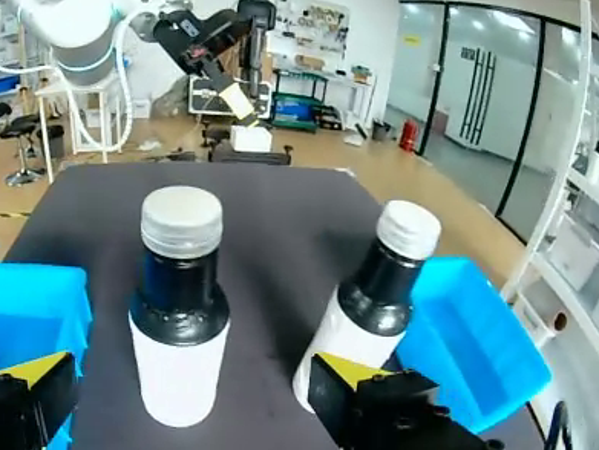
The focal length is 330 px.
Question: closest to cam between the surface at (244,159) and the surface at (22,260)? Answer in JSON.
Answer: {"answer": "surface at (22,260)"}

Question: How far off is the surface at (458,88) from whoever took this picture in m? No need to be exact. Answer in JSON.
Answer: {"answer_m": 3.7}

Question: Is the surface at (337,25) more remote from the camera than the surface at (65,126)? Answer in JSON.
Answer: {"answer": true}

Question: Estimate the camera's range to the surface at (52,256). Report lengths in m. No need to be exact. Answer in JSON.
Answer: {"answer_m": 0.3}

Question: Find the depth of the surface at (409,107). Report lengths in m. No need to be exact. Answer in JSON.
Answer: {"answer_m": 4.6}

